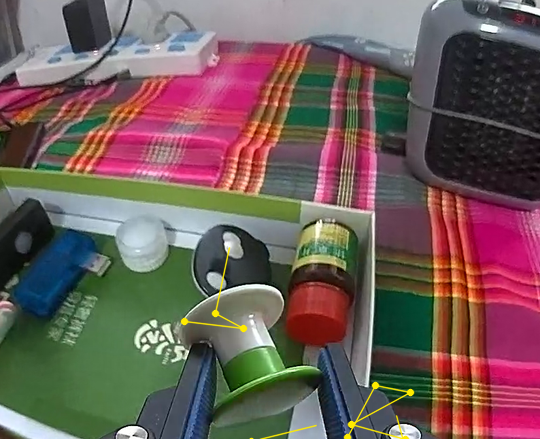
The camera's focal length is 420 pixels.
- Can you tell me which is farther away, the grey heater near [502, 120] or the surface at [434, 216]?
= surface at [434, 216]
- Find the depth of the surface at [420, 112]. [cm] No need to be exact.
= 24
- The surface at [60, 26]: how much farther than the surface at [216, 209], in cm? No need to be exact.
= 33
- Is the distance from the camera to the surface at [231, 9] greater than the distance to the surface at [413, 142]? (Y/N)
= Y
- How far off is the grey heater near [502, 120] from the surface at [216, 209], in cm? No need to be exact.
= 17
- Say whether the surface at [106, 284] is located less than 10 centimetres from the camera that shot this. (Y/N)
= N
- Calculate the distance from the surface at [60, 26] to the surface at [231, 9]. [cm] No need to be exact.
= 29
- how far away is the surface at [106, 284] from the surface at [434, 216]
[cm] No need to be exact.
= 20
